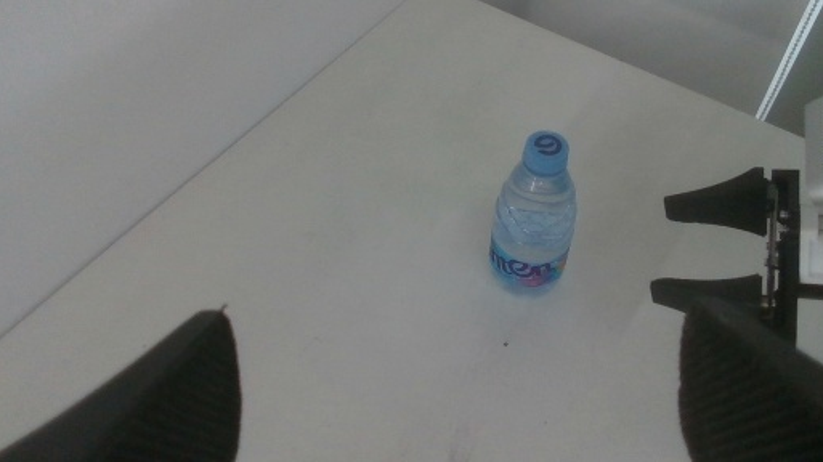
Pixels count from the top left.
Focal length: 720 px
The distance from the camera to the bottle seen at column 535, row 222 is 54 centimetres.
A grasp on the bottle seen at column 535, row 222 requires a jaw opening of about 6 centimetres.
